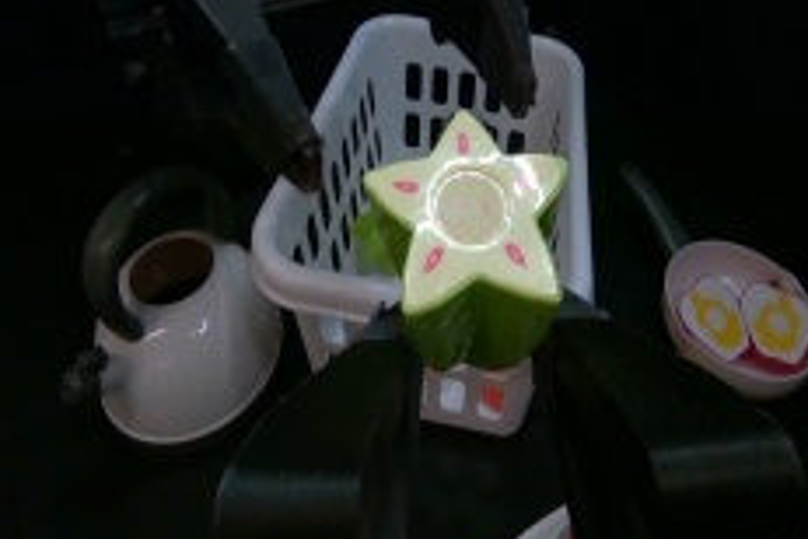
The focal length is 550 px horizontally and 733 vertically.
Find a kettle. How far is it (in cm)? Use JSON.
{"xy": [183, 341], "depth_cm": 34.1}
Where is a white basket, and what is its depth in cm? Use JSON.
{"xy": [393, 92], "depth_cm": 52.0}
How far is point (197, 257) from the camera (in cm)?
37.4
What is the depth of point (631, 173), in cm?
51.8
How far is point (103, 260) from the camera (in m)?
0.307
